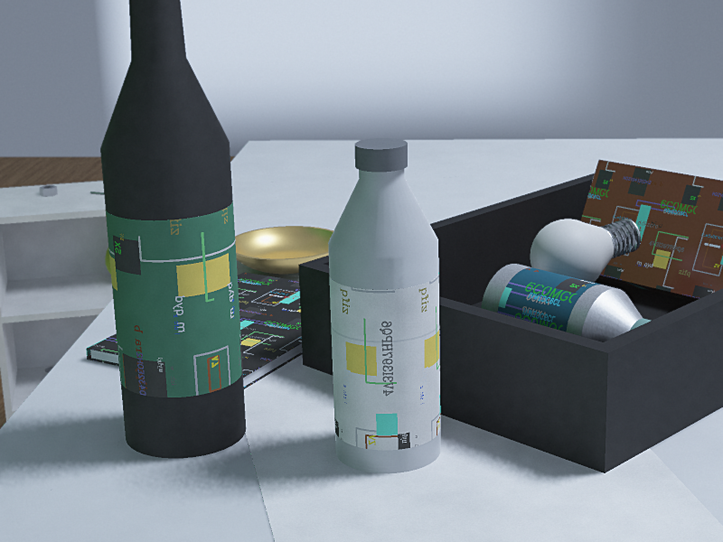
- How far would I have to move to get from the surface at (225, 443) to the bulb at (582, 247) in a straight line in centimetres? Digits only.
= 30.1
- Distance from camera to the bulb at (582, 247): does it exceed 200 centimetres?
= No
- Distance of the bottle at (385, 319) from camera < 54 centimetres?
= No
- Camera-to-bowl at (281, 247) range in centimetres? Digits only.
= 122.5
- From this vantage point, how far off is the surface at (142, 396) in centimetres? Digits only.
= 81.9
- How much distance lies between the bowl at (281, 247) and the bottle at (385, 319), point to point in centimetres? Digits only.
= 46.7
- From the surface at (603, 439), how far is the surface at (502, 247) in centimetres? Digits only.
= 32.2
- How far are the surface at (667, 221) and the surface at (142, 396) from each other in centimetres? Digits only.
= 45.3
